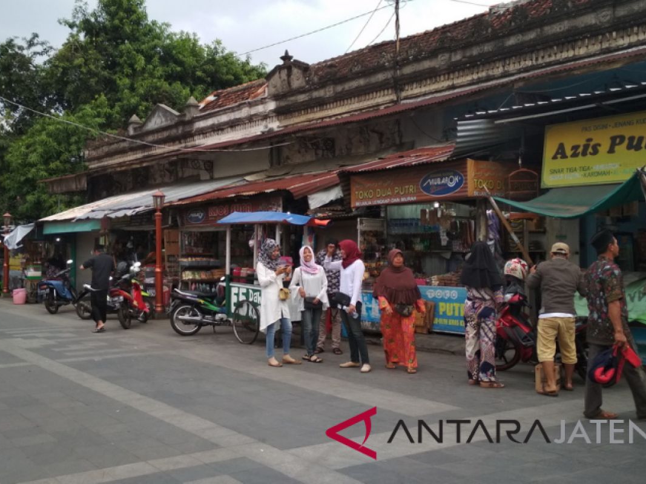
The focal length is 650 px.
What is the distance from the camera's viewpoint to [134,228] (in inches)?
749

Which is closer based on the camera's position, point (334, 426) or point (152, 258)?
point (334, 426)

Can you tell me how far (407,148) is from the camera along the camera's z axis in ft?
45.4

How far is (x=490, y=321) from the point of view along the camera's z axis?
780 centimetres

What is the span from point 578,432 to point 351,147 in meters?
10.3

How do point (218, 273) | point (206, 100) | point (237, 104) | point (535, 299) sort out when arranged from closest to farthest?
point (535, 299) → point (218, 273) → point (237, 104) → point (206, 100)

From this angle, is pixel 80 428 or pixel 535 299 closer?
pixel 80 428

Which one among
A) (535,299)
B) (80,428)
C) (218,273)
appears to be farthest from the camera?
(218,273)

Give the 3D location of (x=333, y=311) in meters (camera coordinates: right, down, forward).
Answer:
(0.18, 1.14, 10.62)

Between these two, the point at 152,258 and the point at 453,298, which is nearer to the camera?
the point at 453,298

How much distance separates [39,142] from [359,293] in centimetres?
1969

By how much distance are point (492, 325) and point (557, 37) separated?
20.1 feet

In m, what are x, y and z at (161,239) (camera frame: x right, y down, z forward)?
(-3.94, -0.05, 15.81)

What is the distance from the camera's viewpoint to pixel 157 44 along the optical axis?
29274mm

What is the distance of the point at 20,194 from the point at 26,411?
2218 centimetres

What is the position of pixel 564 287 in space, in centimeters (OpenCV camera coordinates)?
(264, 50, 715)

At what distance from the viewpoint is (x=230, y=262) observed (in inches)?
550

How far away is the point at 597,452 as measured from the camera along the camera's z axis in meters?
5.07

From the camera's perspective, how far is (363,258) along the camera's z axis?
12549 millimetres

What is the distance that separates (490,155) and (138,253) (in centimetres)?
1304

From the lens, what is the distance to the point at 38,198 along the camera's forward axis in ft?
84.3

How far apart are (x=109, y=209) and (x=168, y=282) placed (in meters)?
4.33

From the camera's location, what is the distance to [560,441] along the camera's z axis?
5390mm
